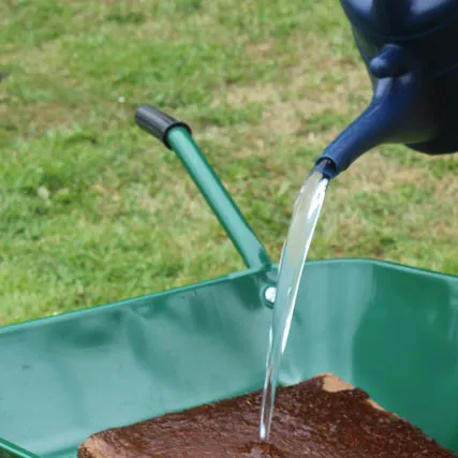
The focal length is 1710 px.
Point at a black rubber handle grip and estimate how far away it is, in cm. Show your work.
Position in the image: (158, 122)
Edges: (136, 114), (191, 133)
Apparent size = √((191 - 136)² + (133 - 114)²) = 58 px
Real size ≈ 7.2 cm
Distance = focal length × real size / apparent size = 1710 × 7.2 / 58 = 212.3 cm
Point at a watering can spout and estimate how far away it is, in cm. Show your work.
Position in the image: (381, 114)
Edges: (331, 178), (412, 63)
Apparent size = √((412 - 331)² + (178 - 63)²) = 141 px
Real size ≈ 15.3 cm
Distance = focal length × real size / apparent size = 1710 × 15.3 / 141 = 185.6 cm
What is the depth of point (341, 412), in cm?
200.5
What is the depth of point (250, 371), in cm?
212.5
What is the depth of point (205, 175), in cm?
207.4
